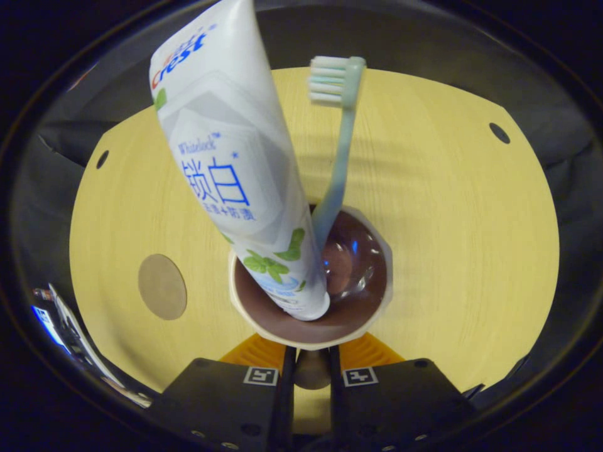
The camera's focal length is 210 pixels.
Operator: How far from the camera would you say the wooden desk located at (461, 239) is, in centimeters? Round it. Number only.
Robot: 19
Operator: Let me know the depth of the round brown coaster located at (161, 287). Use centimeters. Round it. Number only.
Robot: 21
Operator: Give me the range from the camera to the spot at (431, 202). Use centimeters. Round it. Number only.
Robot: 20
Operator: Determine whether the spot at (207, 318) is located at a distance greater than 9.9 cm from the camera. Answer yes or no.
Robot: Yes
